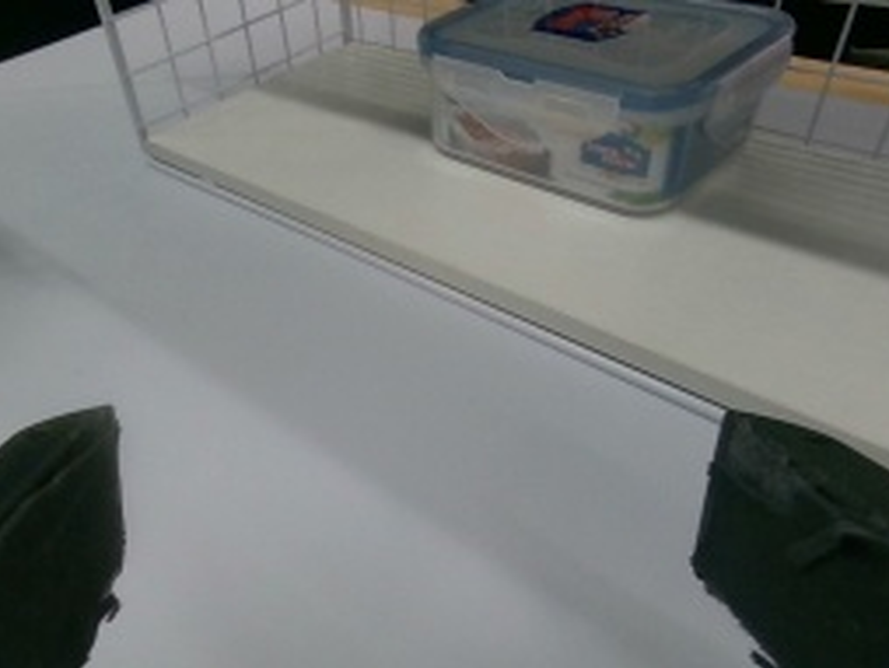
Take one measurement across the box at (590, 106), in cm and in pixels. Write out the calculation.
True span ≈ 12.0 cm
Edge pixels: (435, 106), (757, 106)
Apparent span = 757 − 435 = 322 px
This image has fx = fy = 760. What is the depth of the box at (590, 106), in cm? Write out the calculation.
Distance = focal length × true span / apparent span = 760 × 12.0 / 322 = 28.3 cm
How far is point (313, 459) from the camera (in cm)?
23.6
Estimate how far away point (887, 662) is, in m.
0.070
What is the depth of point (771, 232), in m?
0.270
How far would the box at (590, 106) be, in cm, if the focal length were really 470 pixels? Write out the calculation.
Distance = focal length × true span / apparent span = 470 × 12.0 / 322 = 17.5 cm
